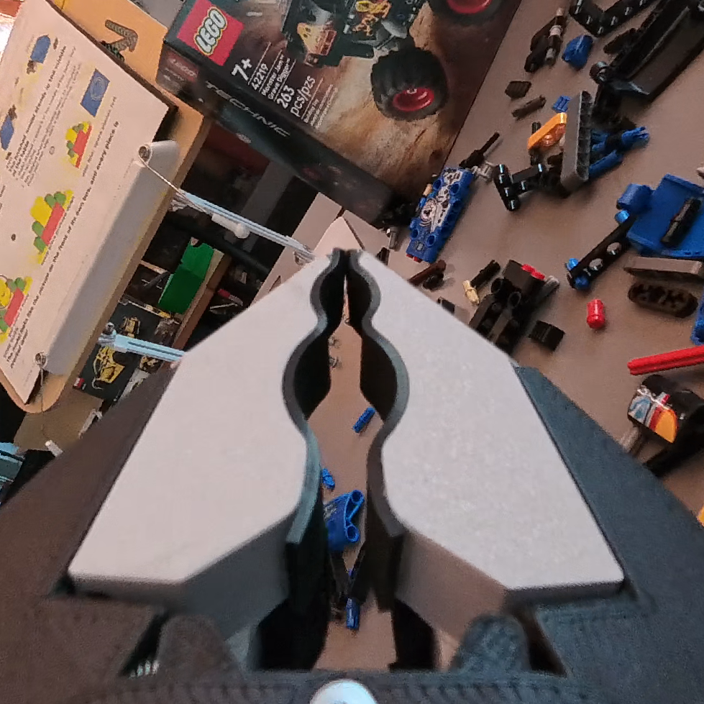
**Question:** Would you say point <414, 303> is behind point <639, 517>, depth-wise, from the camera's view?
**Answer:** Yes.

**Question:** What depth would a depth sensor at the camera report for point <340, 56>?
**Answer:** 0.357 metres.

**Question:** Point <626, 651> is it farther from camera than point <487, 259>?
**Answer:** No.

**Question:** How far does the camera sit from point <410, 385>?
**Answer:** 0.092 metres.

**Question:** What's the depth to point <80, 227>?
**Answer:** 0.454 metres.

